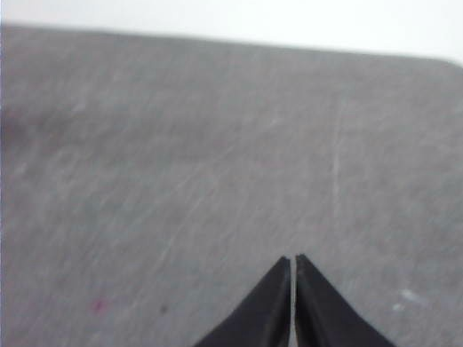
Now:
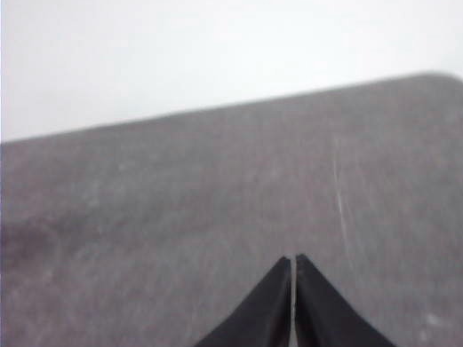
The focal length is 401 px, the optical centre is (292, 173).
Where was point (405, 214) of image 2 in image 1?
[399, 190]
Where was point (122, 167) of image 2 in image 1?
[115, 78]
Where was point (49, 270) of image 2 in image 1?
[23, 164]
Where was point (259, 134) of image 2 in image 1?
[264, 78]
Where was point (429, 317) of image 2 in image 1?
[405, 291]
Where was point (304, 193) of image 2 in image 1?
[301, 147]
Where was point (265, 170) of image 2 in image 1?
[265, 116]
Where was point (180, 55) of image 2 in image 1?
out of view
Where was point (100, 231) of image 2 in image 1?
[84, 137]
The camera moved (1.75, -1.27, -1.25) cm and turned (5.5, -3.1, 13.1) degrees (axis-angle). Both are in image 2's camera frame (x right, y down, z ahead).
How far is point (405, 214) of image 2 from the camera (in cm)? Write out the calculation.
Same point in image 1: (399, 190)
Lens distortion: small
With the camera's turn undone = (399, 190) rotated by (-5.5, 3.1, -13.1) degrees = (429, 201)
Parallax in x = 429 - 405 = 24 px
Pixels from centre = 429 - 292 = 137 px
Depth = (focal length * move right - pixels from centre * move ahead) / parallax = (401 * 1.75 - 137 * (-1.25)) / 24 = (701.75 - (-171.25)) / 24 = 873 / 24 = 36.4 cm
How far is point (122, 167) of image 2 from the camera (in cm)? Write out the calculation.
Same point in image 1: (115, 78)
Lens distortion: small
With the camera's turn undone = (115, 78) rotated by (-5.5, 3.1, -13.1) degrees = (130, 158)
Parallax in y = 158 - 167 = -9 px, too small to triangulate
Depth ~ 53.6 cm
